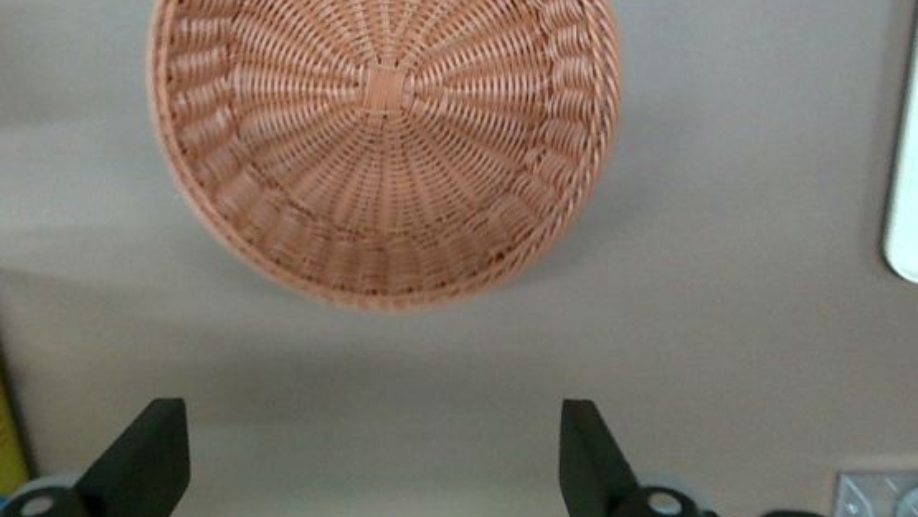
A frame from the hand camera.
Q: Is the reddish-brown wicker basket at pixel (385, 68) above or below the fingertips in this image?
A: Above
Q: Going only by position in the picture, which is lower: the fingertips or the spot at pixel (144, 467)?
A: The spot at pixel (144, 467)
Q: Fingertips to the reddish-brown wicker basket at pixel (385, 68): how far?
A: Around 303 millimeters
